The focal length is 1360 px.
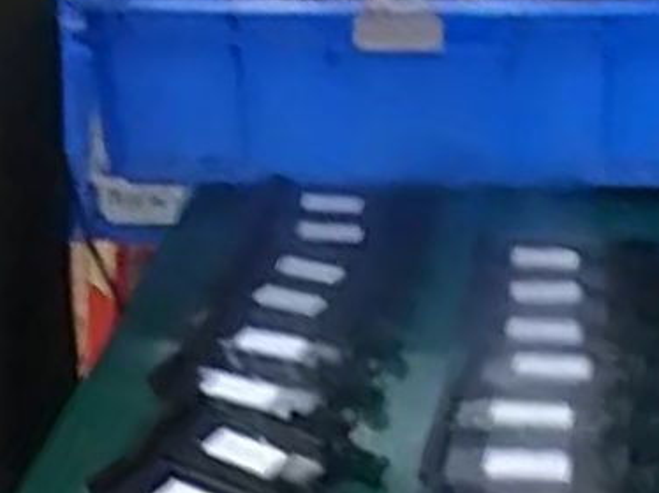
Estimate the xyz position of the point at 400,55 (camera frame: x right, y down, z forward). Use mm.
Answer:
(44, -117, 828)

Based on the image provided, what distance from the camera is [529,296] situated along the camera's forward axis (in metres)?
0.717

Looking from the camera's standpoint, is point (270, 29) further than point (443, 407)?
Yes

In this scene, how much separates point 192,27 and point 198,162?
9.6 cm

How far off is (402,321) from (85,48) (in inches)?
11.72

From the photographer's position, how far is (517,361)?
0.644 meters

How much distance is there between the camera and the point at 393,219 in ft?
2.679

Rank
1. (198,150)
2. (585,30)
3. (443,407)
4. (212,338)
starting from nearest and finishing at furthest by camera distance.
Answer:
(443,407), (212,338), (585,30), (198,150)

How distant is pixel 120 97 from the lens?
87.7 centimetres

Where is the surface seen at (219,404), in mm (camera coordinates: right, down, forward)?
(-50, 72, 630)

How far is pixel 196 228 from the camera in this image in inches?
32.54

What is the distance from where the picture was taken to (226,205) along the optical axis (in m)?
0.856

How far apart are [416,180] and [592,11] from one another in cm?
15.8

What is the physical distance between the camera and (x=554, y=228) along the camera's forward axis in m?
0.792

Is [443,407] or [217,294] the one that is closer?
[443,407]

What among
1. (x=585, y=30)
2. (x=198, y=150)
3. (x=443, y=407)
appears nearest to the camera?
(x=443, y=407)

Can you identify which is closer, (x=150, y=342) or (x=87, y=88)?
(x=150, y=342)

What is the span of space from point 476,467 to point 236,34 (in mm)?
358

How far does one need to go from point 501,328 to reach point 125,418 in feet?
0.633

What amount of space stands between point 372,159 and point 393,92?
45 mm

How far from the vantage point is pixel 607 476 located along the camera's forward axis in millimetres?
551

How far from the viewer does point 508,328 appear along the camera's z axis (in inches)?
26.82

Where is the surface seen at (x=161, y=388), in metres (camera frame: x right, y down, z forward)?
(-0.079, 0.067, 0.647)
